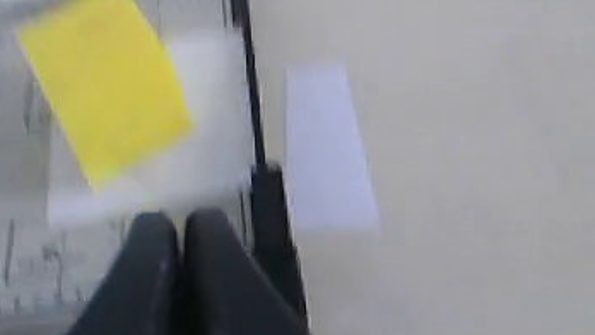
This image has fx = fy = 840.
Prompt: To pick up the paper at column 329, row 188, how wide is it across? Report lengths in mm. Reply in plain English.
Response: Width-wise, the paper at column 329, row 188 comes in at 41 mm.

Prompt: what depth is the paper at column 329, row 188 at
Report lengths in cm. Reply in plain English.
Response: From the lens, the paper at column 329, row 188 is about 44.5 cm away.

